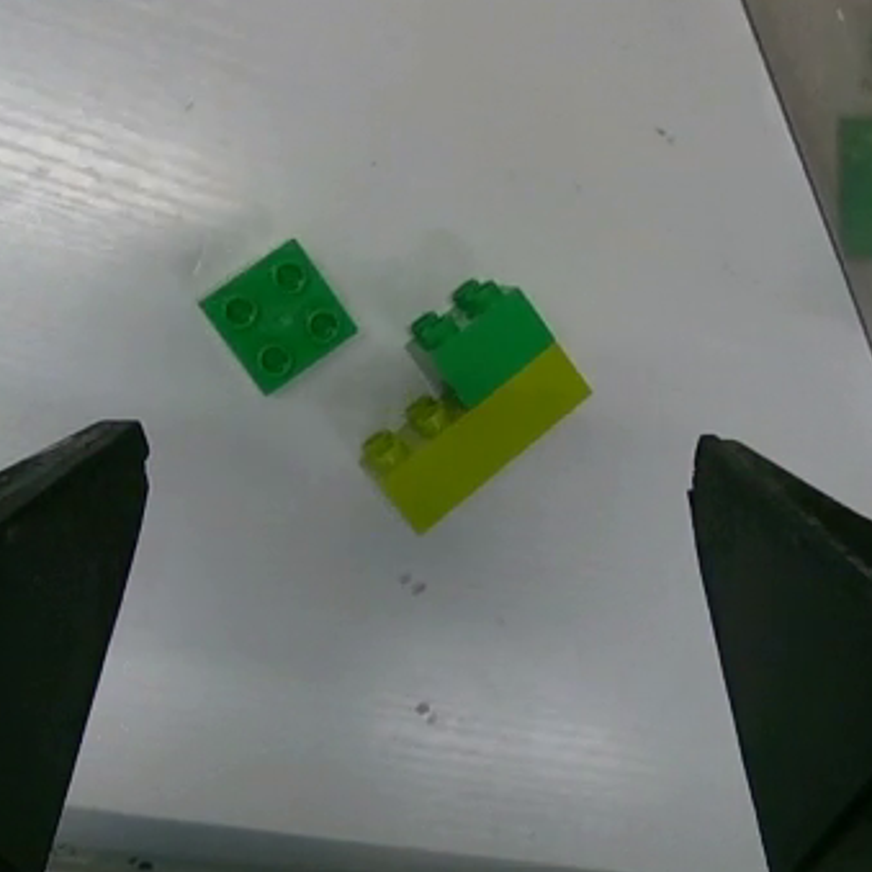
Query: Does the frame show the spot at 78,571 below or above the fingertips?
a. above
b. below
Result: b. below
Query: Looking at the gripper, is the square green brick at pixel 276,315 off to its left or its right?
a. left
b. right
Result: a. left
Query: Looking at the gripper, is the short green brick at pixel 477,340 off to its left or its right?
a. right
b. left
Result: a. right
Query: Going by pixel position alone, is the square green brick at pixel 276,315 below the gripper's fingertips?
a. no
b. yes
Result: a. no
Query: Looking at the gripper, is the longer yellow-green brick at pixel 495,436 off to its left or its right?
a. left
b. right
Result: b. right
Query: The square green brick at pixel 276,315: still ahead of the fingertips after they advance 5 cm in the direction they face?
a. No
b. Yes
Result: b. Yes
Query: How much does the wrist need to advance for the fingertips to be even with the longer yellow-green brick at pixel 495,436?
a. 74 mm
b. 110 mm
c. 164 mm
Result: a. 74 mm
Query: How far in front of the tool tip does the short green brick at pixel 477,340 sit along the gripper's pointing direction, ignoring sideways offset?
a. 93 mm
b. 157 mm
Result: a. 93 mm
